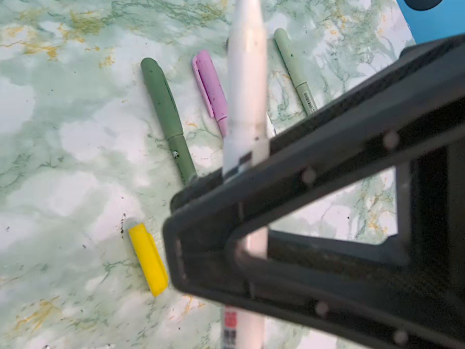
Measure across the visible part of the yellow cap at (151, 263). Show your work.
Physical span ≈ 4.1 cm
Endpoints: (136, 225), (162, 291)
Span in the image = sqrt((162 - 136)^2 + (291 - 225)^2) = 71 px
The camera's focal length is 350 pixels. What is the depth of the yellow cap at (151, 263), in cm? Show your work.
Distance from the camera = focal length * physical span / span in the image = 350 * 4.1 / 71 = 20.2 cm
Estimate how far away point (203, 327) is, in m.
0.23
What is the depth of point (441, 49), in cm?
7.5
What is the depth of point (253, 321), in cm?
8.0
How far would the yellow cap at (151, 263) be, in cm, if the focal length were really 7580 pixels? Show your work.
Distance from the camera = focal length * physical span / span in the image = 7580 * 4.1 / 71 = 437.7 cm
